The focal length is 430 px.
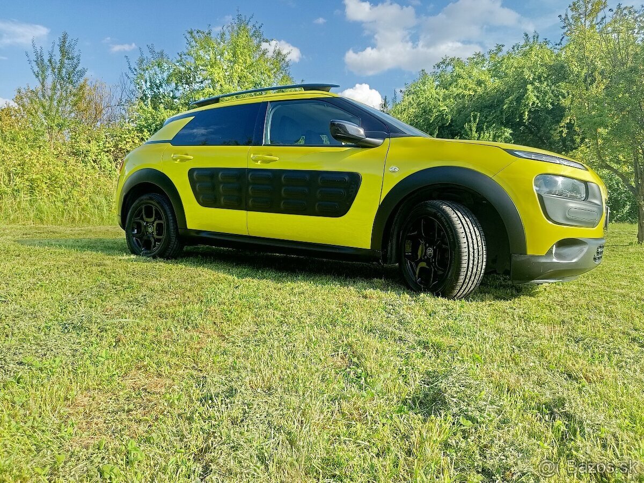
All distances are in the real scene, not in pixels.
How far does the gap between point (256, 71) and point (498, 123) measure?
496 inches

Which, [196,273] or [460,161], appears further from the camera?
[196,273]

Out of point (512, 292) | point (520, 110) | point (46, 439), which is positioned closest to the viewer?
point (46, 439)

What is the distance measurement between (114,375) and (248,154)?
9.24 ft

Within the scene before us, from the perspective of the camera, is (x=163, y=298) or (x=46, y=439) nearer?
(x=46, y=439)

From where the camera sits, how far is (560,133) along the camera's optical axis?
16.2 meters

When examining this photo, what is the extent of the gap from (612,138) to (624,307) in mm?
7004

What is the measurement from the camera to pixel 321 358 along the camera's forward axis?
2098mm

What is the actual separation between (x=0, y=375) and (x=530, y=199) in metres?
3.31

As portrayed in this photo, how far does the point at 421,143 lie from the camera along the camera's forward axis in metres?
3.54

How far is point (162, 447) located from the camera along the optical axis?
1.39 metres

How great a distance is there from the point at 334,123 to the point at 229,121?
5.08 feet

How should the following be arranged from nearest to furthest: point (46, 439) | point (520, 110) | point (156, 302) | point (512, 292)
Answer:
point (46, 439) < point (156, 302) < point (512, 292) < point (520, 110)

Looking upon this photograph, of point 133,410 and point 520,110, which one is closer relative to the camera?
point 133,410

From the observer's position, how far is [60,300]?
9.85 feet

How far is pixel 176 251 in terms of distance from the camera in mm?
4895

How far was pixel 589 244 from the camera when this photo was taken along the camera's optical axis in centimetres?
334

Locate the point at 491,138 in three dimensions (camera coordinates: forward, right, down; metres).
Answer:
(17.44, 6.93, -4.23)

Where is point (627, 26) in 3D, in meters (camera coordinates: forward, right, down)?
(8.84, 6.34, -4.47)

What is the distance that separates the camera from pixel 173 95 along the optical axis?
19.5m

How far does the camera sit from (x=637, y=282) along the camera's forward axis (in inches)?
165

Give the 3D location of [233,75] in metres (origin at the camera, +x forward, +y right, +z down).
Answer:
(19.38, -4.01, -7.53)

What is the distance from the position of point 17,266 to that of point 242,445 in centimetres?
382
